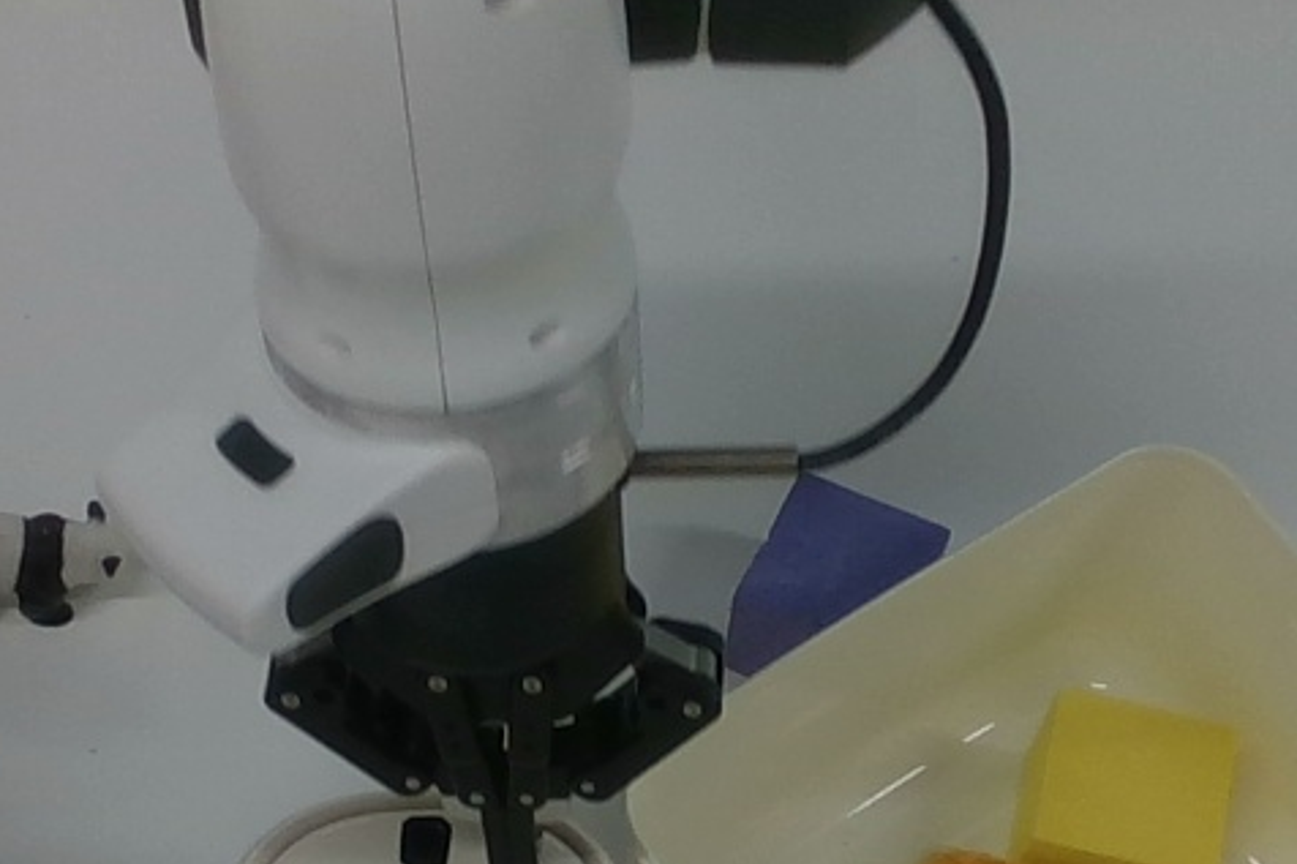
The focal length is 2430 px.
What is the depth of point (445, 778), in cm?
70.2
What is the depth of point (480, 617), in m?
0.60
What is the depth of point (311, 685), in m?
0.67
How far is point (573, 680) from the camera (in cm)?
65.3
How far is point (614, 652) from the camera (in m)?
0.64
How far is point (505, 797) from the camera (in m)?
0.72
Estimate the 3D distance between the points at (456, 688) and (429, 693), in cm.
0.8
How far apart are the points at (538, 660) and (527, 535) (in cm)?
5.5
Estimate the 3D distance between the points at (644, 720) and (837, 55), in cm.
18.8
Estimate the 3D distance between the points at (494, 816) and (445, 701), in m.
0.07
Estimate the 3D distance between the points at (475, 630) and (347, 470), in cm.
7.4
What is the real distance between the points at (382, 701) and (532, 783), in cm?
4.9
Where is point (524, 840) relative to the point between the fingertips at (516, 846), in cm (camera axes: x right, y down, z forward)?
0.3, -0.3, -2.3
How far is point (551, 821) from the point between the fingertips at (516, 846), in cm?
2.7
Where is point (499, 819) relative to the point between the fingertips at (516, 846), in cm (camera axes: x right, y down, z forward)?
-0.4, -1.0, -3.0
